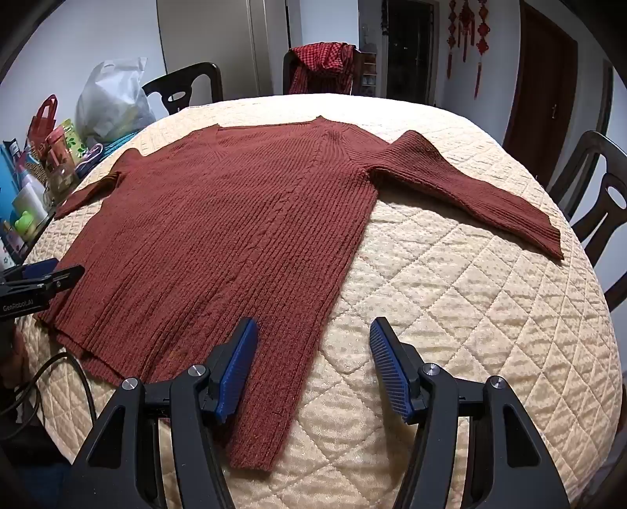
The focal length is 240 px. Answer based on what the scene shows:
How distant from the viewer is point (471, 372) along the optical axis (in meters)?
0.097

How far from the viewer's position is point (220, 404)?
6.4 centimetres

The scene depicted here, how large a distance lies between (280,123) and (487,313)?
1.318 feet

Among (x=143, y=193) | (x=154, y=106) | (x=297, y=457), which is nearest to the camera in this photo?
(x=297, y=457)

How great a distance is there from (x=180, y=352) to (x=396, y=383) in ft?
0.348

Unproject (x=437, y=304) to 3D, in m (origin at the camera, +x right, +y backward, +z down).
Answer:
(0.075, -0.128, 0.025)

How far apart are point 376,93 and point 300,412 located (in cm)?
343.6

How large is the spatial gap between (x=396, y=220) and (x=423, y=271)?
0.169 feet

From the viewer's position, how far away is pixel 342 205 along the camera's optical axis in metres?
0.180

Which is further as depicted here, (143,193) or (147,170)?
(147,170)

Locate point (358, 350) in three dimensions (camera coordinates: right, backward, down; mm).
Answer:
(24, -115, 44)

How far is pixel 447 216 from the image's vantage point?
180 mm

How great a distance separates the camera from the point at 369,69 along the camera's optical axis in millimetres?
2260

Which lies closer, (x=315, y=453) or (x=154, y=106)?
(x=315, y=453)

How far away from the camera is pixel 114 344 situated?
4.34 inches

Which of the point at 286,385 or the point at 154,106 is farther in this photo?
the point at 154,106

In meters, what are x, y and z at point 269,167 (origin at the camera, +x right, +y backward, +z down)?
(-0.043, -0.231, -0.098)

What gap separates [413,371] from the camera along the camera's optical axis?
7.3cm

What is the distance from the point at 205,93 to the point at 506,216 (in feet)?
3.367

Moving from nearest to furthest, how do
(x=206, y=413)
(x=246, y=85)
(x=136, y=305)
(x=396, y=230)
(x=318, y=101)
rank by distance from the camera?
(x=206, y=413), (x=136, y=305), (x=396, y=230), (x=318, y=101), (x=246, y=85)

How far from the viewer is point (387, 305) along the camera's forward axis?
0.430ft

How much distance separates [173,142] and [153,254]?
1.175 feet

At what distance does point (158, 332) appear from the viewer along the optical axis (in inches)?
4.55
